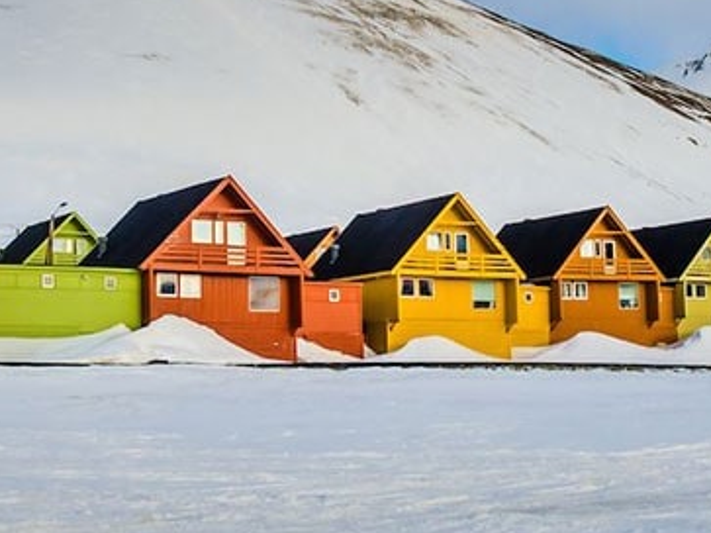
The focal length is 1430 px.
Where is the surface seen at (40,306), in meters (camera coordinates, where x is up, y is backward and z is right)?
(-1.36, -48.70, -10.75)

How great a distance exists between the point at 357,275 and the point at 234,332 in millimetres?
8435

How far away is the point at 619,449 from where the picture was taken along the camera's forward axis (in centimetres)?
2412

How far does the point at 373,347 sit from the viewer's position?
2241 inches

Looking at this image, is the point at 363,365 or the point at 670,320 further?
the point at 670,320

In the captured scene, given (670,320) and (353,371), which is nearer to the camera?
(353,371)

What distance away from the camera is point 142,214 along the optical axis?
183 feet

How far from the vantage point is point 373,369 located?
4233 centimetres

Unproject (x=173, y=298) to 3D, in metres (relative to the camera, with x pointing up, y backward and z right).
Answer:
(-1.14, -50.70, -6.46)

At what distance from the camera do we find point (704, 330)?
206ft

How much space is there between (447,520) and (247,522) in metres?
2.23

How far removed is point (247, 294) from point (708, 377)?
1660 cm

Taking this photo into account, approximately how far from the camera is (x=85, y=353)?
1768 inches

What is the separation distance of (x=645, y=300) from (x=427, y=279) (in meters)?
12.4

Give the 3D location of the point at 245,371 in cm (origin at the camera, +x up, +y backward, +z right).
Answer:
(-284, -3914, -299)

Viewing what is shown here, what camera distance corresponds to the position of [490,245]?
58.4m

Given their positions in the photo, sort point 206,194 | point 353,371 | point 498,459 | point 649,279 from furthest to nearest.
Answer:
1. point 649,279
2. point 206,194
3. point 353,371
4. point 498,459

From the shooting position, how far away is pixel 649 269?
6381 cm

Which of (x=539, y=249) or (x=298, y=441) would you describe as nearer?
(x=298, y=441)

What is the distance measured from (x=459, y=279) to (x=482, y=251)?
168cm

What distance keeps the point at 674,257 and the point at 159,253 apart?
2714cm

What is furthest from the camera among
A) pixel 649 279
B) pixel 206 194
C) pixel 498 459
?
pixel 649 279

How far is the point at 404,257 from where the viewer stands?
5607 cm
